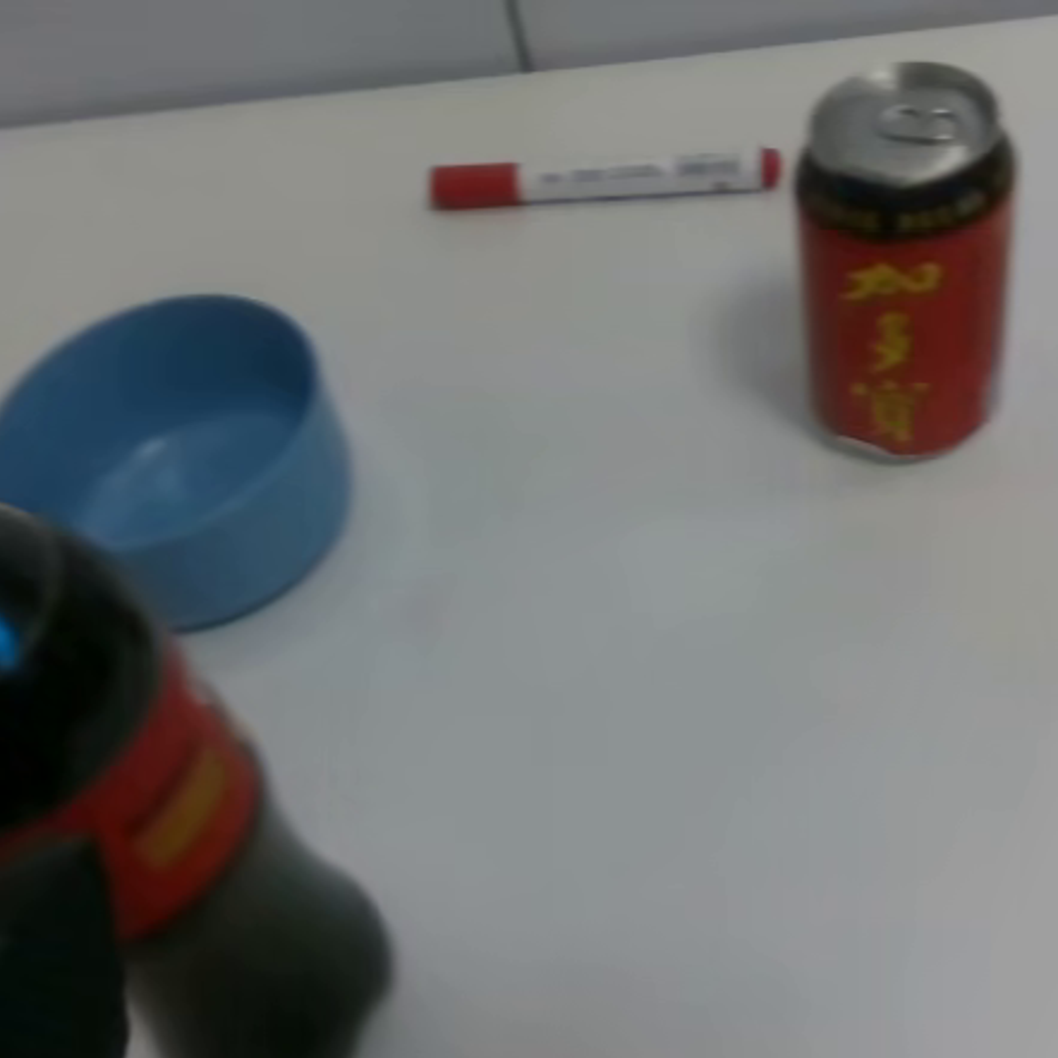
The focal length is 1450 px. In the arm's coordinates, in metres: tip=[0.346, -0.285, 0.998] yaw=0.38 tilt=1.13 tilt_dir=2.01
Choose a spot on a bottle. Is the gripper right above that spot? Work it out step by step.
Bottle: at (87, 817)
Going straight down, the gripper lands: below the picture
Gap right in the picture ≈ -0.117 m
Gap up in the picture ≈ 0.088 m
Picture right, in the arm's axes = (cos(yaw), sin(yaw)) = (cos(0.38), sin(0.38)) = (0.929, 0.371)
Picture up, in the arm's axes = (-sin(yaw), cos(yaw)) = (-0.371, 0.929)
Move = gap right · picture right + gap up · picture up = -0.117 · (0.929, 0.371) + 0.088 · (-0.371, 0.929) = (-0.141, 0.038) m
Goal = tip + move = (0.346, -0.285) + (-0.141, 0.038) = (0.205, -0.247) m
Length of the move = √((-0.141)² + 0.038²) = 0.146 m
Lined up (within 0.02 m)? 0.146 ≥ 0.02, so no
